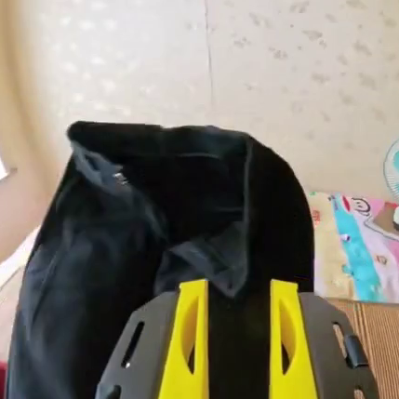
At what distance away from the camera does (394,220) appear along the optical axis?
3.594 feet

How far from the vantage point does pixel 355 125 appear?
48.94 inches

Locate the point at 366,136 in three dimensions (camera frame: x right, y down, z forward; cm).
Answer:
(86.0, -39.7, 124.2)

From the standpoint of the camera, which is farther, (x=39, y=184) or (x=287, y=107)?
(x=39, y=184)

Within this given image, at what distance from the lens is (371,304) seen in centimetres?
68.4

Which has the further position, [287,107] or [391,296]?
[287,107]

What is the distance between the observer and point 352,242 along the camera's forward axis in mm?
998

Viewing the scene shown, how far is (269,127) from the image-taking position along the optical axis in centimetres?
139.2

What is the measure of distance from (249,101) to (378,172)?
0.799m

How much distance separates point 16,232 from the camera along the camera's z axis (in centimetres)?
165.2

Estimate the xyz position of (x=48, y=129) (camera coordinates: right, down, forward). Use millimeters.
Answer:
(-1053, -554, 1742)

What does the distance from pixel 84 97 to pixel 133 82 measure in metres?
0.354

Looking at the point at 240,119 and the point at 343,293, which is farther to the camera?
the point at 240,119

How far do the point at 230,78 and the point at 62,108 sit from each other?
1.086 meters

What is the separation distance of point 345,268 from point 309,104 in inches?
34.11

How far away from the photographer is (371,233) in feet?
3.444

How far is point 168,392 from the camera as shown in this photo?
2.28 inches
